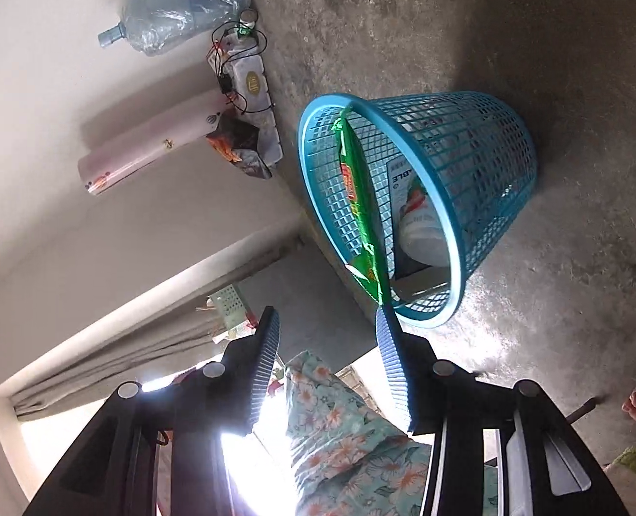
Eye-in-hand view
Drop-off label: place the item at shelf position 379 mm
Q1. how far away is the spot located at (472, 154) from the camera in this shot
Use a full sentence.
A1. The spot located at (472, 154) lies at roughly 20.0 cm from the camera.

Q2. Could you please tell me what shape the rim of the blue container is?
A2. Round

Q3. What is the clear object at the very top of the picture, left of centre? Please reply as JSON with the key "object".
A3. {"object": "plastic bottle"}

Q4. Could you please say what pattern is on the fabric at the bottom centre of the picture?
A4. Floral print

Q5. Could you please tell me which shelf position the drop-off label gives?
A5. The label gives a shelf position of 379 mm.

